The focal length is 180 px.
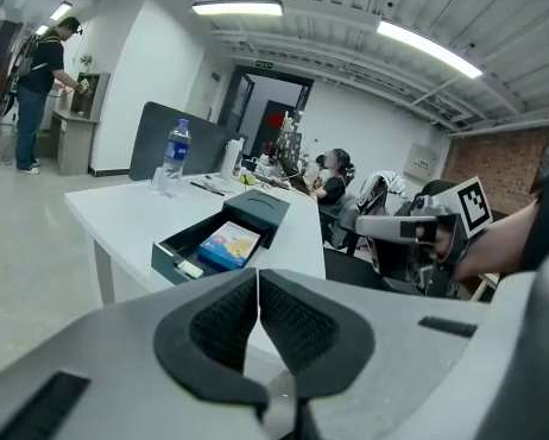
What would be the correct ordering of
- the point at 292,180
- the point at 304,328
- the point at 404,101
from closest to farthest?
the point at 304,328, the point at 292,180, the point at 404,101

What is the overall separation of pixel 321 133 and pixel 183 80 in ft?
9.504

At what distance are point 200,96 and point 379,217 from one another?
12.456 feet

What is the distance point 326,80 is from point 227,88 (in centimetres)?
228.8

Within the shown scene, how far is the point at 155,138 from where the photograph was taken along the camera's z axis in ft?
1.355

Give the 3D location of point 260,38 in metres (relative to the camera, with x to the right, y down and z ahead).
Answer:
(-0.167, -3.005, 2.056)

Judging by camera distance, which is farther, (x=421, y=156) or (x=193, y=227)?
(x=421, y=156)

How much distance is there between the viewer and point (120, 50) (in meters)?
1.018

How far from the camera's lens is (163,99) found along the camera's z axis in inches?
79.09

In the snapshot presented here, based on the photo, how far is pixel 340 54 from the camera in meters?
2.032

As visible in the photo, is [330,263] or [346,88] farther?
[346,88]

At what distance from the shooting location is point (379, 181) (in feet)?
4.906

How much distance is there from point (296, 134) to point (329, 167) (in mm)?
632

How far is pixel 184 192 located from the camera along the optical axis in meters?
0.548

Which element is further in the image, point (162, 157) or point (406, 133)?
point (406, 133)

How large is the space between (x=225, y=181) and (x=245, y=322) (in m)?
0.816

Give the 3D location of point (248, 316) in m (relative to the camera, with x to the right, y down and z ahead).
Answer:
(-0.015, 0.059, 0.105)

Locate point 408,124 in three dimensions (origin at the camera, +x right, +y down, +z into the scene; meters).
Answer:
(2.964, -1.923, 3.064)

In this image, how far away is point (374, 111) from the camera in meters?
3.127

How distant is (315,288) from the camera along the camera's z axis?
84mm

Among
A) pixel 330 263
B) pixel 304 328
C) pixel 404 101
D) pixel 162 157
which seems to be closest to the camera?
pixel 304 328

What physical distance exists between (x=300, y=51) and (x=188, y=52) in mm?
2027

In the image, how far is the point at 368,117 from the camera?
319.2 centimetres
